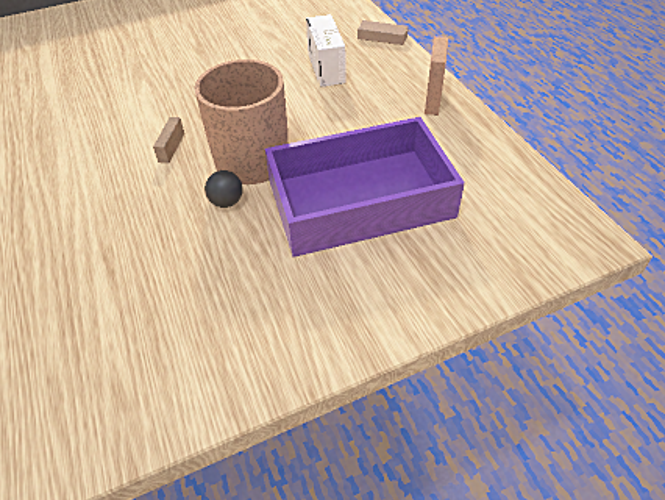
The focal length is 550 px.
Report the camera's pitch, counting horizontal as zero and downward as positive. 51 deg
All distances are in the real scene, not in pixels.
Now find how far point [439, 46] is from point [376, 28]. 17.6 cm
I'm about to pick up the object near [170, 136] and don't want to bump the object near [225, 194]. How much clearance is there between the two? 8.0 cm
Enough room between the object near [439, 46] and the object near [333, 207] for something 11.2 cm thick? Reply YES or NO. NO
